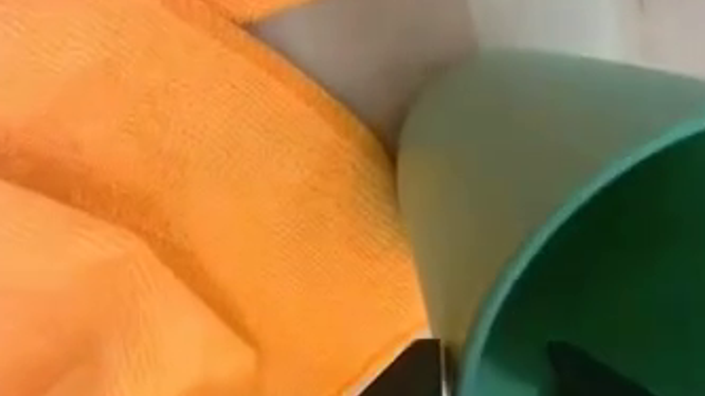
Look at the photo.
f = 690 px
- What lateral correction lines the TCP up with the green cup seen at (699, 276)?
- Right by 4.9 cm.
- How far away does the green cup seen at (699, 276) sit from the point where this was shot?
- Roughly 15.9 cm.
